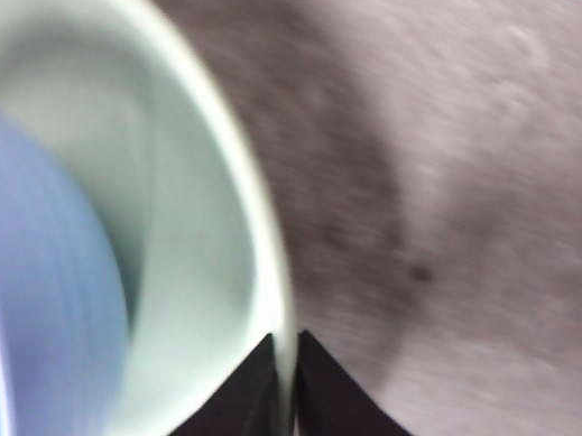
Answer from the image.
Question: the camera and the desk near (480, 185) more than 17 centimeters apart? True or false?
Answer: false

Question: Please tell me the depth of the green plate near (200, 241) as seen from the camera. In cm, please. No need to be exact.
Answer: About 13 centimeters from the camera.

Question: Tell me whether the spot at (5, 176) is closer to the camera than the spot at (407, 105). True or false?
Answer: true

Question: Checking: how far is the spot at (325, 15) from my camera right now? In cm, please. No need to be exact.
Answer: Around 14 centimeters.

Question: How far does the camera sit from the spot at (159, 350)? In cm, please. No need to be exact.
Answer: It's roughly 13 centimeters from the lens.

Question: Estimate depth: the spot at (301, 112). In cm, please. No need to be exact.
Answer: Approximately 14 centimeters.

